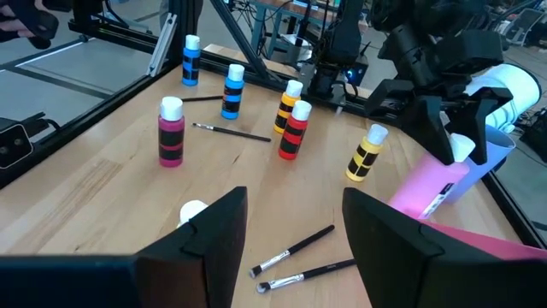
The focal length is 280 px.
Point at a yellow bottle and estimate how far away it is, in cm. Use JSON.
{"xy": [297, 85], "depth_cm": 48.5}
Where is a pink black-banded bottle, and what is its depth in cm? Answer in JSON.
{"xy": [172, 115], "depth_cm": 35.5}
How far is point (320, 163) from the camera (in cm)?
48.8
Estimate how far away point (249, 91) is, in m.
0.65
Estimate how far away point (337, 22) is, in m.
0.57
